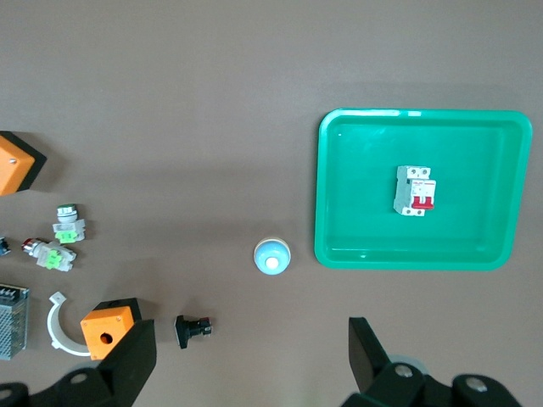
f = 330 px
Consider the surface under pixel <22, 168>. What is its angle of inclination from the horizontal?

About 89 deg.

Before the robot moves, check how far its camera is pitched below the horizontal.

About 78 deg.

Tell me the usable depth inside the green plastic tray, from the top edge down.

About 25mm.

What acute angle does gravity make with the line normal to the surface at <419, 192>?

About 16 deg.

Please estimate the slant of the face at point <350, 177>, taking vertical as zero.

About 90 deg.

